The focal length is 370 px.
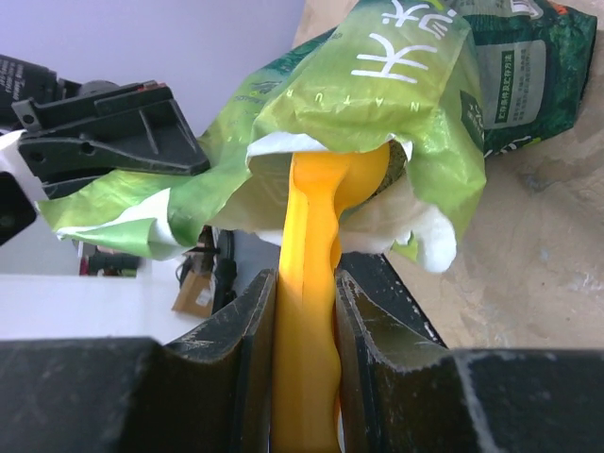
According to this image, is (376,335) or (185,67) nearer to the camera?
(376,335)

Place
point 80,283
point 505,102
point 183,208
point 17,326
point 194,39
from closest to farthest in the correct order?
1. point 183,208
2. point 505,102
3. point 194,39
4. point 17,326
5. point 80,283

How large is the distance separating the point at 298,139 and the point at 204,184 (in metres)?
0.057

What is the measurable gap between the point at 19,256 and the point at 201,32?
2807 mm

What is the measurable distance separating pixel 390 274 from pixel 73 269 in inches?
121.21

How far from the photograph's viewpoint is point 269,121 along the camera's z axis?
17.1cm

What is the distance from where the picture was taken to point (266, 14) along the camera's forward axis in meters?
0.653

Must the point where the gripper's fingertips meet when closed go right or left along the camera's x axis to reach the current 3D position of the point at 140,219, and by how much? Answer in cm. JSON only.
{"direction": "left", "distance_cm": 7.8}

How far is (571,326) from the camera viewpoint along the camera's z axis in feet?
0.713

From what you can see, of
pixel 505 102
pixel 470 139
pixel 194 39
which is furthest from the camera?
pixel 194 39

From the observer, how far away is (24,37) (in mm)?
579

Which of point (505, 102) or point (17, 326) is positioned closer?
point (505, 102)

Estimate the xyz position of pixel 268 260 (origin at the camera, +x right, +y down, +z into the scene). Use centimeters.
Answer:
(-7.3, 5.1, 66.4)

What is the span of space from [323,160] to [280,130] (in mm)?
28

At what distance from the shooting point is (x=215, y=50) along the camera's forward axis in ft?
2.195

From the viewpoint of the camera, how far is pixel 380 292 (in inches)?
14.85

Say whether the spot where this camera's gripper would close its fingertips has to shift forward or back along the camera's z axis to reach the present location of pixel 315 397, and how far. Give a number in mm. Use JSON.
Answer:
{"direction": "back", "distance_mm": 51}

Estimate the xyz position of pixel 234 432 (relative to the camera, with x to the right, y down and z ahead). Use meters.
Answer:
(-0.013, 0.036, 0.066)

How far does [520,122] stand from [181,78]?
62.3cm

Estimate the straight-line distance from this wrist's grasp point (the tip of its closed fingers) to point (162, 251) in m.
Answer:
0.071

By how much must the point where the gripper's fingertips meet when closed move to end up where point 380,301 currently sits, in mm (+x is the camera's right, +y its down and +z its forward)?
(73, 52, 227)

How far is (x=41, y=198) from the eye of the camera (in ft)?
0.843

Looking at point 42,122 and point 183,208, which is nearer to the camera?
point 183,208

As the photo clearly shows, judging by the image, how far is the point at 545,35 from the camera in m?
0.216

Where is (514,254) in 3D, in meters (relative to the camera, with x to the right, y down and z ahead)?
(0.141, 0.015, 0.254)

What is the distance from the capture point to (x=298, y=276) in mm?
122

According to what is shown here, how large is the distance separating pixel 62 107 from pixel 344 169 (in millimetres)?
201
